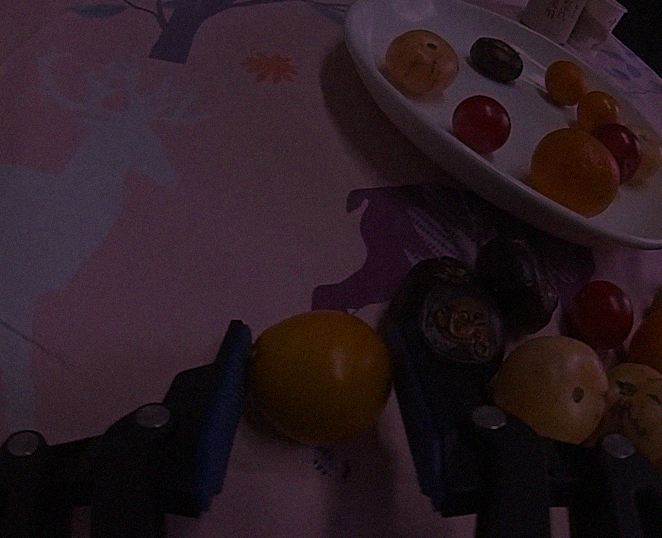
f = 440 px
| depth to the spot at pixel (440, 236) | 18.8cm. |
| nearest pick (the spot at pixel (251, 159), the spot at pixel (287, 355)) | The spot at pixel (287, 355). |
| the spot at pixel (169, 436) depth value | 7.6cm. |
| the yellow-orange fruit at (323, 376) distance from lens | 10.3cm. |
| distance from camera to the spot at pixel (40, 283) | 12.5cm. |
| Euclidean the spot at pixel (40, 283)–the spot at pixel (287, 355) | 9.0cm. |
